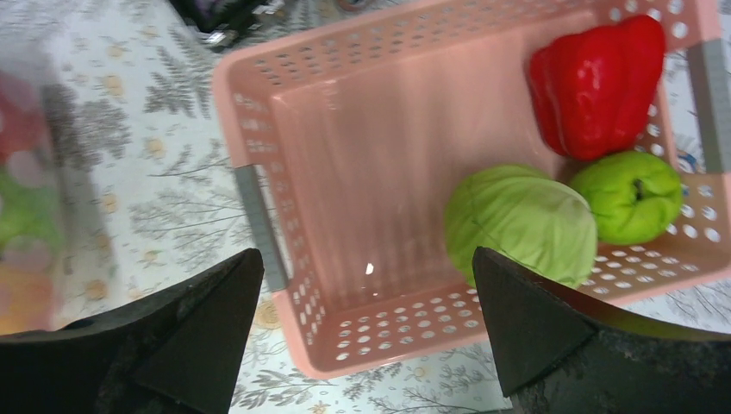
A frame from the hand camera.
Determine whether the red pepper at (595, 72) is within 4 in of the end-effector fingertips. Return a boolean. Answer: False
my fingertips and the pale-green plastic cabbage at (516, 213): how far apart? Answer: 11.5 cm away.
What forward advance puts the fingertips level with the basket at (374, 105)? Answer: Estimated 17.4 cm.
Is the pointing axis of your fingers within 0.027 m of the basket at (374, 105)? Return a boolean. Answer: False
